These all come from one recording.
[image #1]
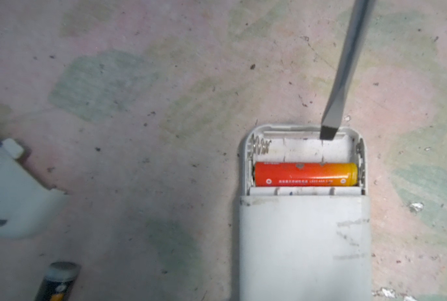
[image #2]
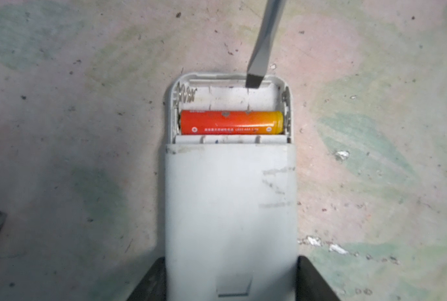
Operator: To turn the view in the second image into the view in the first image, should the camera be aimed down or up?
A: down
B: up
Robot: B
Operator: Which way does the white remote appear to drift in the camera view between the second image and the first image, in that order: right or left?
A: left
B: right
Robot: B
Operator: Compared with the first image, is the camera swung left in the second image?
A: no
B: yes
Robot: A
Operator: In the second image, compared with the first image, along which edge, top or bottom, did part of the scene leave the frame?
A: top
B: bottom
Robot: A
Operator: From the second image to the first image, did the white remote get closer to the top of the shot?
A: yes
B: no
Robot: B
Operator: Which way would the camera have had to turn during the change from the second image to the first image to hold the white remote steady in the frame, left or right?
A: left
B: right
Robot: B
